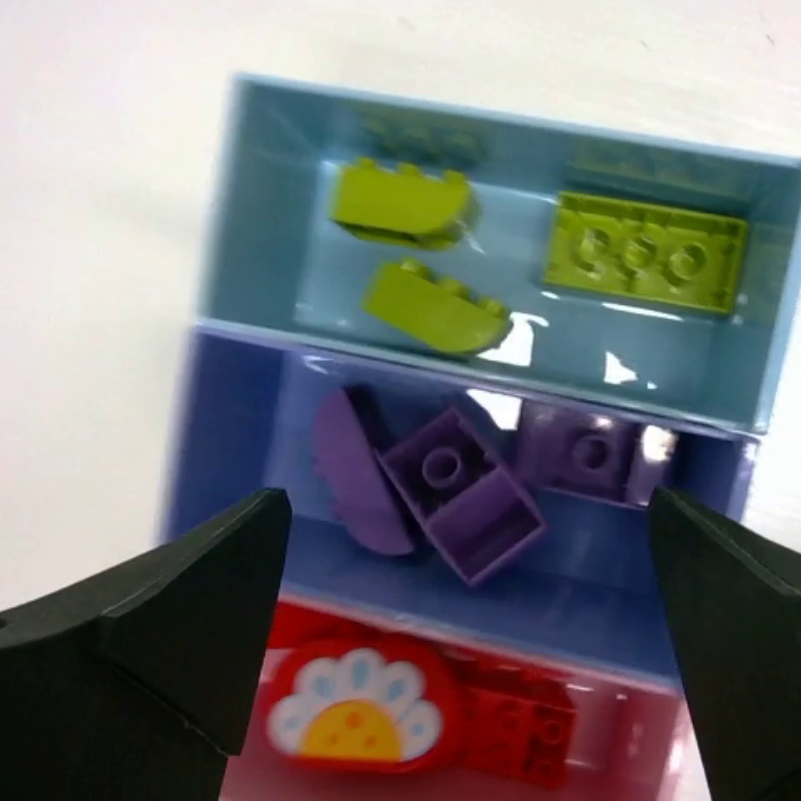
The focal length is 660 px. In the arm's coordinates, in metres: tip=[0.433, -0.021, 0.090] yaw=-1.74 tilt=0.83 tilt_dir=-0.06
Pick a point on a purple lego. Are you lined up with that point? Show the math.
Purple lego: at (476, 513)
Spot straight below the gripper: (496, 466)
Gap right in the picture: about -0.007 m
Gap up in the picture: about -0.015 m
Picture right, in the arm's axes = (cos(yaw), sin(yaw)) = (cos(-1.74), sin(-1.74)) = (-0.168, -0.986)
Picture up, in the arm's axes = (-sin(yaw), cos(yaw)) = (0.986, -0.168)
Move = gap right * picture right + gap up * picture up = -0.007 * (-0.168, -0.986) + (-0.015) * (0.986, -0.168) = (-0.014, 0.009) m
New position = tip + move = (0.433, -0.021) + (-0.014, 0.009) = (0.419, -0.012) m
Length of the move = sqrt((-0.014)^2 + 0.009^2) = 0.017 m
Lined up (within 0.02 m)? 0.017 < 0.02, so yes
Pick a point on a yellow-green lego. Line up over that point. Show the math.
Yellow-green lego: at (436, 309)
Spot straight below the gripper: (496, 466)
Gap right in the picture: about -0.020 m
Gap up in the picture: about 0.053 m
Picture right, in the arm's axes = (cos(yaw), sin(yaw)) = (cos(-1.74), sin(-1.74)) = (-0.168, -0.986)
Picture up, in the arm's axes = (-sin(yaw), cos(yaw)) = (0.986, -0.168)
Move = gap right * picture right + gap up * picture up = -0.020 * (-0.168, -0.986) + 0.053 * (0.986, -0.168) = (0.056, 0.011) m
New position = tip + move = (0.433, -0.021) + (0.056, 0.011) = (0.489, -0.010) m
Length of the move = sqrt(0.056^2 + 0.011^2) = 0.057 m
Lined up to begin with (within 0.02 m)? 0.057 >= 0.02, so no
